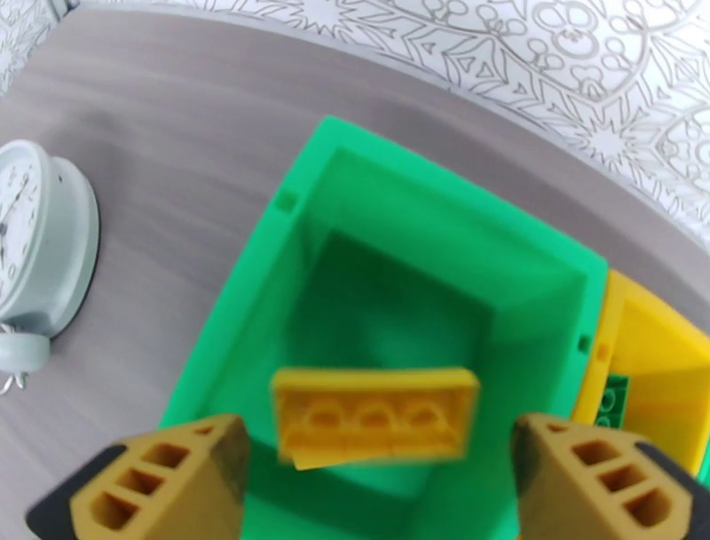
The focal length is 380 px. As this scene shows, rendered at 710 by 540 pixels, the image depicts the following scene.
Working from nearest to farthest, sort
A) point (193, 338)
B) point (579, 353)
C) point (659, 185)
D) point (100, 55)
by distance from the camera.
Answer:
point (579, 353)
point (193, 338)
point (100, 55)
point (659, 185)

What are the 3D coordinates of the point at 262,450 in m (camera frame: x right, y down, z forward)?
(-0.053, 0.093, 0.155)

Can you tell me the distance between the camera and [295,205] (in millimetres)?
110

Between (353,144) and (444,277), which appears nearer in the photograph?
(353,144)

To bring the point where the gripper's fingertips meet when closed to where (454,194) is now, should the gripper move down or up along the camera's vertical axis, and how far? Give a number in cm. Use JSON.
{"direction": "up", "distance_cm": 6.9}

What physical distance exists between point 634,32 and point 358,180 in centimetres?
19.8

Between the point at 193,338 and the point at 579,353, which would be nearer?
the point at 579,353

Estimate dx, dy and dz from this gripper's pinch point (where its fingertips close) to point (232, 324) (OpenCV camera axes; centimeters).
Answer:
(-4.2, -2.9, 0.8)

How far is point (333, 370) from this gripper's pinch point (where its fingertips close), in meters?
0.084

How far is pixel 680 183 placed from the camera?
0.228 metres

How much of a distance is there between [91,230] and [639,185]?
1.339ft

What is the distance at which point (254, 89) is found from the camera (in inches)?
8.14

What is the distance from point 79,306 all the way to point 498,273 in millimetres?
221

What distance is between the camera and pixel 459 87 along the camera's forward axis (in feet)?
0.834

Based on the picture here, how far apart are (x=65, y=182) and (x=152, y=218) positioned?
0.061 meters

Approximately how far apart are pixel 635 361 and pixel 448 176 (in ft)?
0.533

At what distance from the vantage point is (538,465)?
7.3 cm

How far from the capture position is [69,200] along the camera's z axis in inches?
5.66

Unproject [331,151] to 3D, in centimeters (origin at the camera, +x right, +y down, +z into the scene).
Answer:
(-1.3, -3.4, 11.6)

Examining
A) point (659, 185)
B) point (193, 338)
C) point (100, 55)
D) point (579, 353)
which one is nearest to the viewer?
point (579, 353)

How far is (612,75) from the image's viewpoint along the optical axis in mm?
184

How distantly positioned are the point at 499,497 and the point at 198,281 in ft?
0.544

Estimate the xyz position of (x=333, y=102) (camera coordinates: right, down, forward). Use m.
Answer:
(-0.024, -0.094, 0.212)

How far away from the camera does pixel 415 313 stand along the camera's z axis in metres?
0.184

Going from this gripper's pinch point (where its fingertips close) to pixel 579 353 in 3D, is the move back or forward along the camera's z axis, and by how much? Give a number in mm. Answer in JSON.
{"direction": "forward", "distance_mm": 21}

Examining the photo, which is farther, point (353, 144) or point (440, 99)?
point (440, 99)

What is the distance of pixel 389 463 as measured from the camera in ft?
0.532
